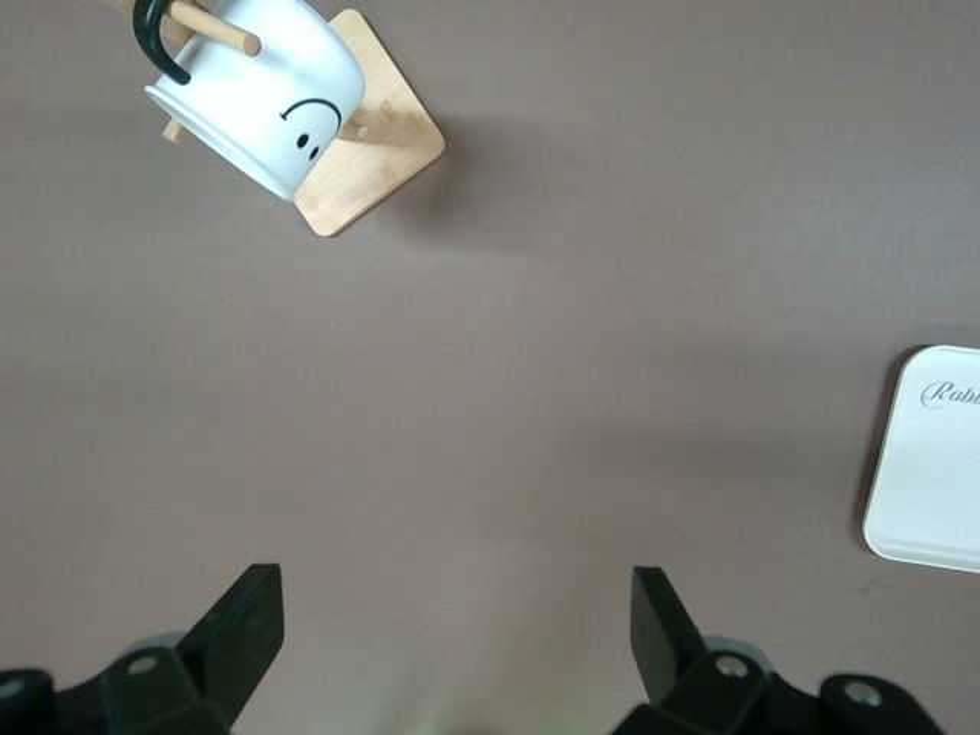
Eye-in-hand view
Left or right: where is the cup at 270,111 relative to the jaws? left
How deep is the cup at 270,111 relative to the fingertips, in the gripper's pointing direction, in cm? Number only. 16.1
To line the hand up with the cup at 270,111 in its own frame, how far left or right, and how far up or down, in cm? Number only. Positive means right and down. [-10.7, -18.6]
